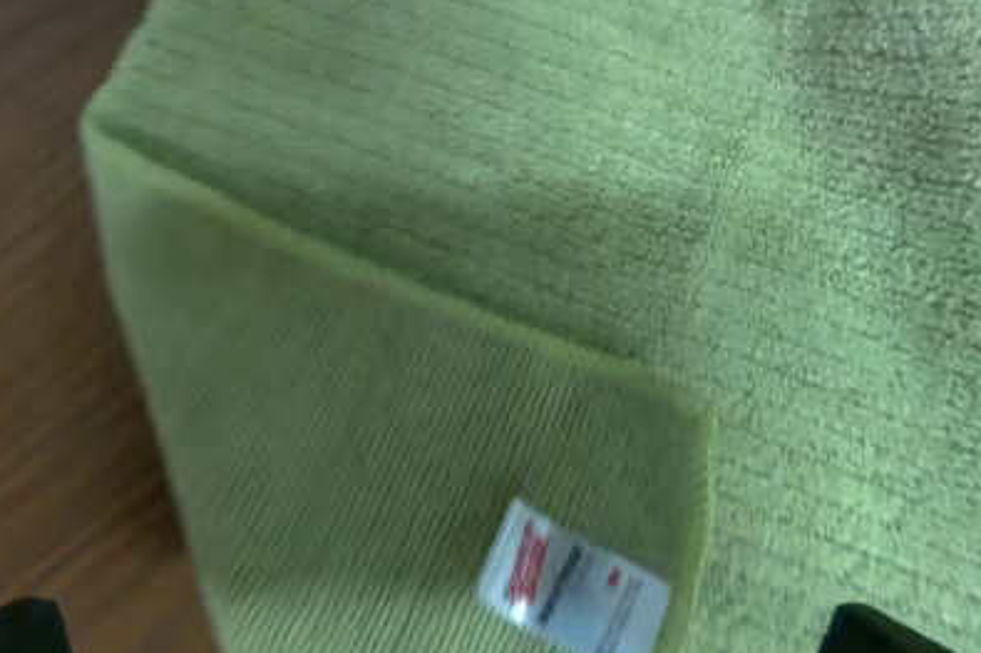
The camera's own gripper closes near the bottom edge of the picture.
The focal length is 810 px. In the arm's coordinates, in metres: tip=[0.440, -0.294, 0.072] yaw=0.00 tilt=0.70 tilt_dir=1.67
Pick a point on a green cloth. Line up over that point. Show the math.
Green cloth: at (637, 219)
Going straight down, the gripper lands at: (456, 607)
Gap right in the picture ≈ 0.041 m
Gap up in the picture ≈ 0.085 m
Picture right, in the arm's axes = (cos(yaw), sin(yaw)) = (cos(0.00), sin(0.00)) = (1.000, 0.000)
Picture up, in the arm's axes = (-sin(yaw), cos(yaw)) = (0.000, 1.000)
Move = gap right * picture right + gap up * picture up = 0.041 * (1.000, 0.000) + 0.085 * (0.000, 1.000) = (0.041, 0.085) m
Target = tip + move = (0.440, -0.294) + (0.041, 0.085) = (0.481, -0.209) m
Distance to move = sqrt(0.041^2 + 0.085^2) = 0.094 m
Lined up already (within 0.02 m)? 0.094 >= 0.02, so no
